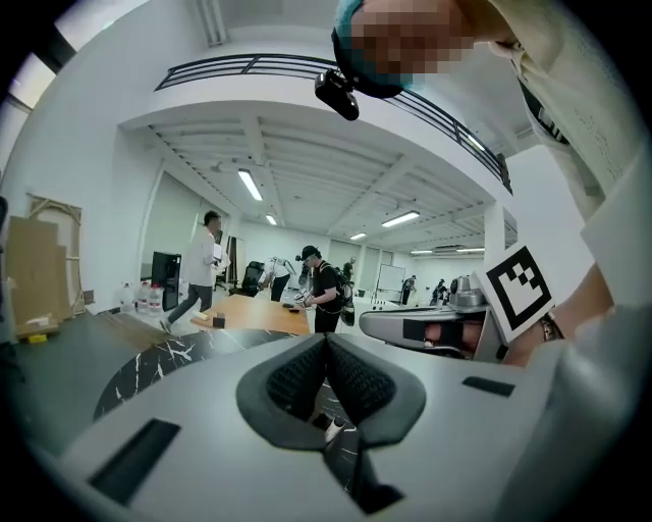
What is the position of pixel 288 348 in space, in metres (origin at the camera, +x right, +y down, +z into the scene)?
(-0.021, 0.050, 0.078)

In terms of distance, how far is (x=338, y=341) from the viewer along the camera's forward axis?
0.094 metres

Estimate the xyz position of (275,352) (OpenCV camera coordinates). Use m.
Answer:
(-0.027, 0.050, 0.073)

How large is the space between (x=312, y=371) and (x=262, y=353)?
3.6 centimetres

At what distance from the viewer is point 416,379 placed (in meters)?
0.050

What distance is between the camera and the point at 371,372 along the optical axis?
0.209ft

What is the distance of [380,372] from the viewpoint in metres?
0.059

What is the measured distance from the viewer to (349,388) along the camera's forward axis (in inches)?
2.97

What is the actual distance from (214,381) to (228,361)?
0.015 metres

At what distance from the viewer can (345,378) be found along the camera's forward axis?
81 millimetres

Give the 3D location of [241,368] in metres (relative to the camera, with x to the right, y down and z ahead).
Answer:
(-0.039, 0.050, 0.056)

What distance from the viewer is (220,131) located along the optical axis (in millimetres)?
1732

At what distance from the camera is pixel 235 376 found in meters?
0.051

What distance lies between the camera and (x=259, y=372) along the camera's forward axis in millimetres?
56
